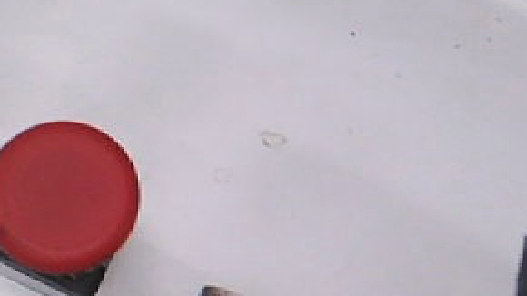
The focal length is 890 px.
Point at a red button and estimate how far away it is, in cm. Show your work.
Pixel: (59, 197)
Edges: (60, 122), (60, 273)
Size in pixels = 273 - 122 = 151 px
Actual size ~ 3.9 cm
Distance = focal length * actual size / size in pixels = 890 * 3.9 / 151 = 23.0 cm
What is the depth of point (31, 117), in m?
0.300
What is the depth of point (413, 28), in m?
0.347
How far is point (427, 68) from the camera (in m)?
0.342
